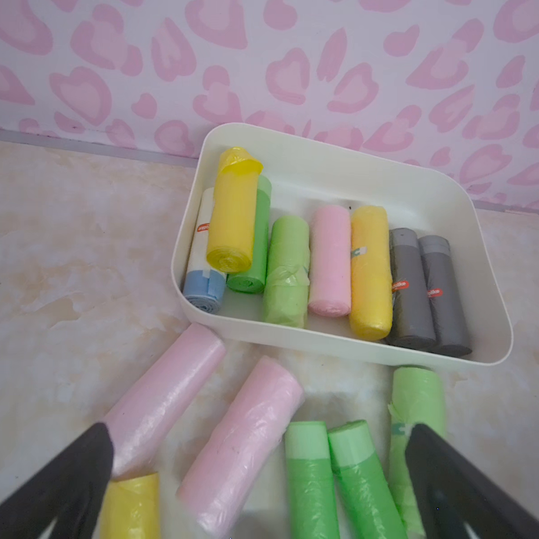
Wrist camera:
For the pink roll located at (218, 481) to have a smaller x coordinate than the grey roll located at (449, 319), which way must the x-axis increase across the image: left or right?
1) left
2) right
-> 2
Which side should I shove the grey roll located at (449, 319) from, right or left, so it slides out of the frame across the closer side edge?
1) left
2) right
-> 1
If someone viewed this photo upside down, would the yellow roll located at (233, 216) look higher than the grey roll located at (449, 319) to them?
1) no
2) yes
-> 1
